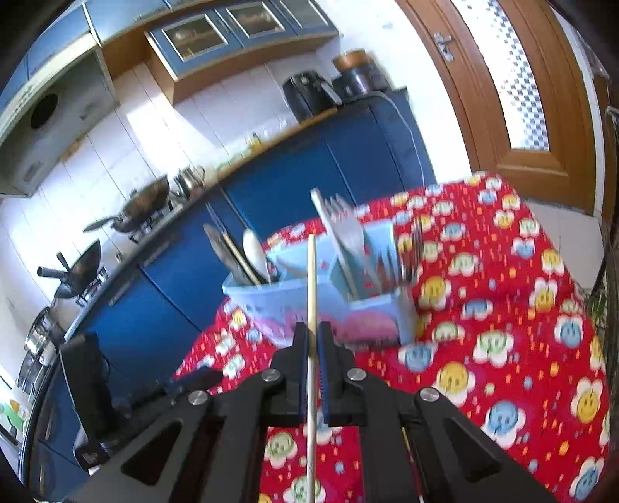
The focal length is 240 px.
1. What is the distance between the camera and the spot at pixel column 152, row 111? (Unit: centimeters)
84.5 centimeters
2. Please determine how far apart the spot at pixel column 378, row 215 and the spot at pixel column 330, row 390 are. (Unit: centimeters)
40.4 centimeters
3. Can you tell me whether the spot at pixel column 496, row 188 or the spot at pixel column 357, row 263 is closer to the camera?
the spot at pixel column 357, row 263
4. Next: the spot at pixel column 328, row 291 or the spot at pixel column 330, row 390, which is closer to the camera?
the spot at pixel column 330, row 390
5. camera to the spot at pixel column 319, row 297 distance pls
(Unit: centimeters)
20.0 centimeters
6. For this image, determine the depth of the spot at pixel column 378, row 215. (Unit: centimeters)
43.0 centimeters
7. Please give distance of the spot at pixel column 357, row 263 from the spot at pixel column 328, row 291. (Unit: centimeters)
6.3 centimeters
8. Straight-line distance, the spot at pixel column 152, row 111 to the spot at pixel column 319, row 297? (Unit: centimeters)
137.2 centimeters
